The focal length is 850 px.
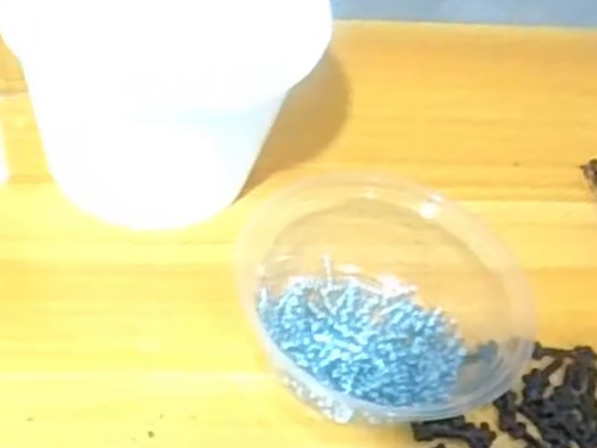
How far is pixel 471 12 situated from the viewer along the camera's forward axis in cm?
64.8

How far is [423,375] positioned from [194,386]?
0.359ft

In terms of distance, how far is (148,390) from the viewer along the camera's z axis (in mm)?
408

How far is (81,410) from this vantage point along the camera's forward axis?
394mm

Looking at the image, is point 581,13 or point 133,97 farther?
point 581,13

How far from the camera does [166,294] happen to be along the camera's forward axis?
45.6 cm

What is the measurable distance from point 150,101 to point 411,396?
0.200 meters

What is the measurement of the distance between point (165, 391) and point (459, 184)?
245mm

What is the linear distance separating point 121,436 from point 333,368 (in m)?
0.105

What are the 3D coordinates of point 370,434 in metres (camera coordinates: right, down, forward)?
(0.033, 0.101, 0.415)

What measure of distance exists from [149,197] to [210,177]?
0.036 m

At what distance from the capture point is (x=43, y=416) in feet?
1.269

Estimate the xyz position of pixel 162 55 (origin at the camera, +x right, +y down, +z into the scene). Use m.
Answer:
(-0.071, -0.088, 0.440)

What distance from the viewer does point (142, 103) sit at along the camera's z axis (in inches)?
17.60

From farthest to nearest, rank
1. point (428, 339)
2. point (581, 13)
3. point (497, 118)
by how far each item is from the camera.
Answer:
point (581, 13) → point (497, 118) → point (428, 339)

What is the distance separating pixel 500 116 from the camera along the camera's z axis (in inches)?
23.57

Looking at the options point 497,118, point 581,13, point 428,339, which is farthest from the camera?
point 581,13

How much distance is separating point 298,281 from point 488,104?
221 millimetres

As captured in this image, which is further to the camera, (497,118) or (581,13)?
(581,13)

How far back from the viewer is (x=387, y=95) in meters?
0.589

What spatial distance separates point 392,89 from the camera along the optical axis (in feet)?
1.946

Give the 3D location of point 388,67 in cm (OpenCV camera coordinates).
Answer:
(6.0, -10.7, 60.4)
